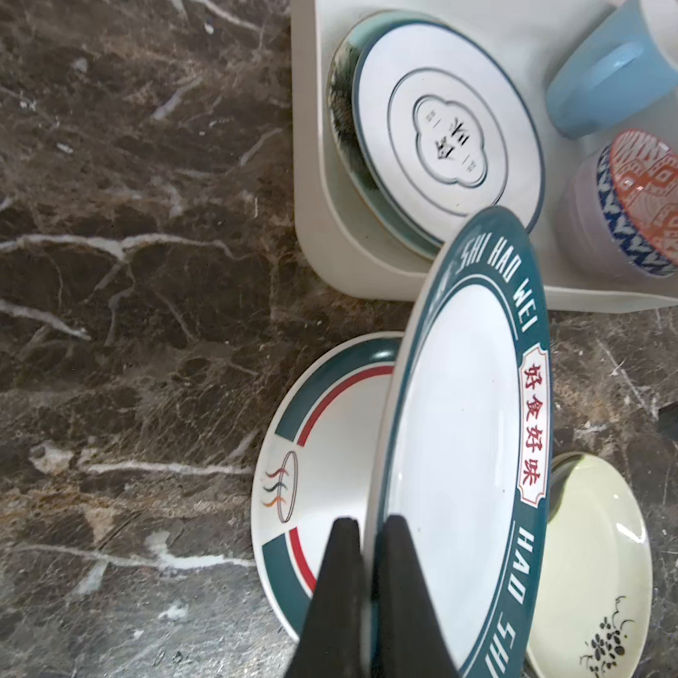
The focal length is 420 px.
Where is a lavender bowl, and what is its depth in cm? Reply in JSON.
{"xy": [581, 211], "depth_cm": 33.3}
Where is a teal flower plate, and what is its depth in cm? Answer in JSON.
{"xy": [342, 96], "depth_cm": 28.3}
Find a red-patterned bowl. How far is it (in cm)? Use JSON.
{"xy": [664, 199], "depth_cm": 36.9}
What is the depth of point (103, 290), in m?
0.222
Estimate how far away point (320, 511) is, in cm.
24.4
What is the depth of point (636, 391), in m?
0.402
